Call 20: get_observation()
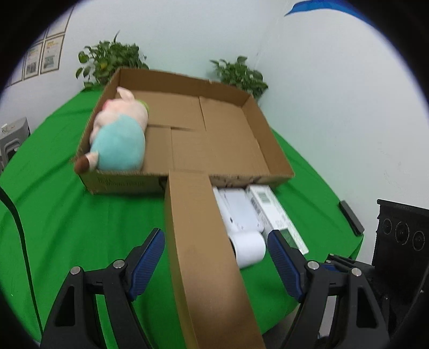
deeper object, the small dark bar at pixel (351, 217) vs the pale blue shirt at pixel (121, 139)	small dark bar
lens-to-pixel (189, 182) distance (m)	0.232
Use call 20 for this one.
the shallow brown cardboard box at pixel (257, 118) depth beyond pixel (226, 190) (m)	0.174
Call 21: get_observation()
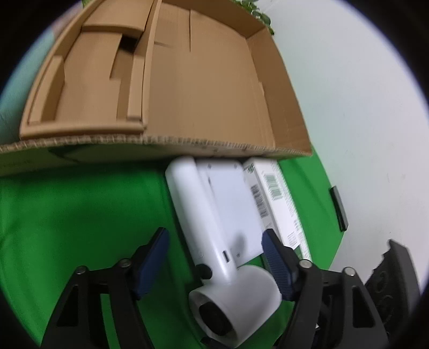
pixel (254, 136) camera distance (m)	0.255
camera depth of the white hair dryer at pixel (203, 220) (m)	0.117
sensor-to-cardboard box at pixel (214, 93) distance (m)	0.208
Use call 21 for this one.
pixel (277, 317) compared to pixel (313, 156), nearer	pixel (277, 317)
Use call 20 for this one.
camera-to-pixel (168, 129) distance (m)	0.371
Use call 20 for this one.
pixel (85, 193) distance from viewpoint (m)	0.228
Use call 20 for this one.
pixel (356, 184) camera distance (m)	0.522
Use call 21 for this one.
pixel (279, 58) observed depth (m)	0.252
